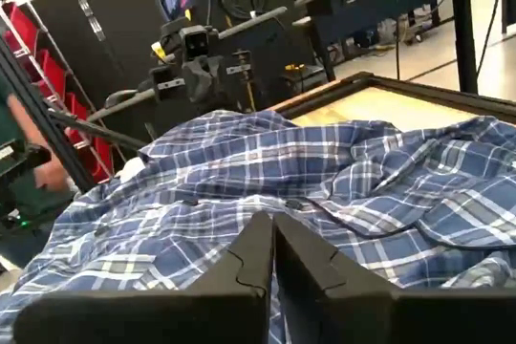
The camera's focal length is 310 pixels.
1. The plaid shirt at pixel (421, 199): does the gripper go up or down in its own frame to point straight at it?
down
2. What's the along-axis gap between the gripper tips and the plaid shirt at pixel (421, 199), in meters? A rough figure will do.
0.18
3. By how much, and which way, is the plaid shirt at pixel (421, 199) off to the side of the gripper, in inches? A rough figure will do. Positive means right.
7
